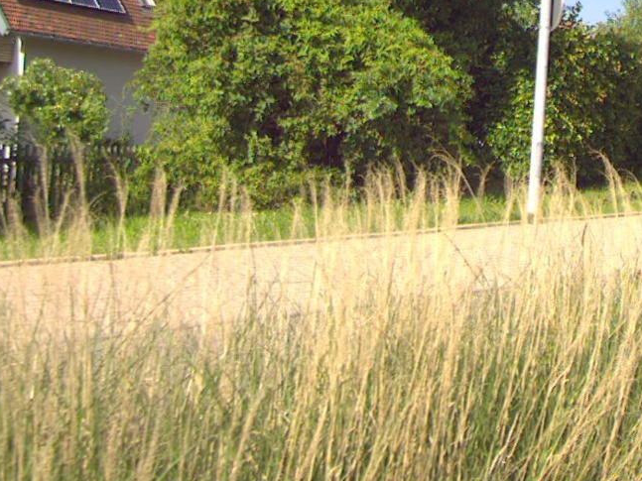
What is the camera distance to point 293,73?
39.1 ft

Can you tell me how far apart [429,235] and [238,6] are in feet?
12.0

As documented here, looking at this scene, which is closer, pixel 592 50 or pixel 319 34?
pixel 319 34

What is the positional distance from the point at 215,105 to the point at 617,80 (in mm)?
6902

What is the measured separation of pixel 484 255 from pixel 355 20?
14.3 feet

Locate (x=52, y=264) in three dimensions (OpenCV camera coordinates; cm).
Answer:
(-213, 16, 812)

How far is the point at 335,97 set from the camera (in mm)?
11933

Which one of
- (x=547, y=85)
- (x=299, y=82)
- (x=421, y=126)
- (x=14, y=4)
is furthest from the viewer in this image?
(x=14, y=4)

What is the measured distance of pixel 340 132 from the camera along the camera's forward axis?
12190 mm

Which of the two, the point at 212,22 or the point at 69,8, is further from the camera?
the point at 69,8

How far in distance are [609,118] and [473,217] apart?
5219 millimetres

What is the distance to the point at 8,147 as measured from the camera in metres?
12.0

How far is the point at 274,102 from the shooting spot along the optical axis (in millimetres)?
12551

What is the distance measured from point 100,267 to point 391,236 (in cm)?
296

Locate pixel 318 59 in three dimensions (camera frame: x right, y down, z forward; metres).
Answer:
(-0.02, -2.16, 11.94)

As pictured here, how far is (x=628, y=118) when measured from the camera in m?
16.9

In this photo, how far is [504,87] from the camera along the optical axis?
1394 centimetres

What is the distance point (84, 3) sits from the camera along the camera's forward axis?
27841 millimetres

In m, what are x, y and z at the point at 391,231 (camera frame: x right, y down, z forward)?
(0.74, -0.10, 10.05)

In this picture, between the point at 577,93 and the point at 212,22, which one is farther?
the point at 577,93

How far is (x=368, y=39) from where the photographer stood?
12.4 metres

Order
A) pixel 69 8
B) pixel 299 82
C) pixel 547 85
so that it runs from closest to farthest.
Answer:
pixel 299 82, pixel 547 85, pixel 69 8

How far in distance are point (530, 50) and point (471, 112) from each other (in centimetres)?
131
